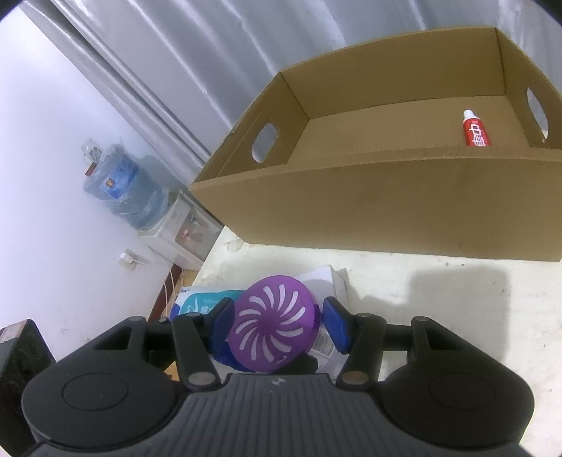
Question: Checking: how far is pixel (252, 98) from my camera right now?
Answer: 593 mm.

Question: Checking: how far is pixel (230, 68) from my camera right now?
Answer: 526 mm.

Question: Checking: how far is pixel (61, 183) from my camera right now?
Answer: 872 mm.

Question: Checking: how far is pixel (166, 45) from my camera right now?
Answer: 432 mm.

Question: Checking: how far is pixel (400, 310) from my camera right now?
Answer: 192 mm.

Question: Checking: how far is pixel (173, 326) from my camera right now?
Answer: 82 mm.

Question: How far back from the lens is pixel (248, 149)?
Answer: 339 mm.

Question: Tell me the distance between pixel (61, 183) and pixel (400, 310).
Answer: 1343 mm.

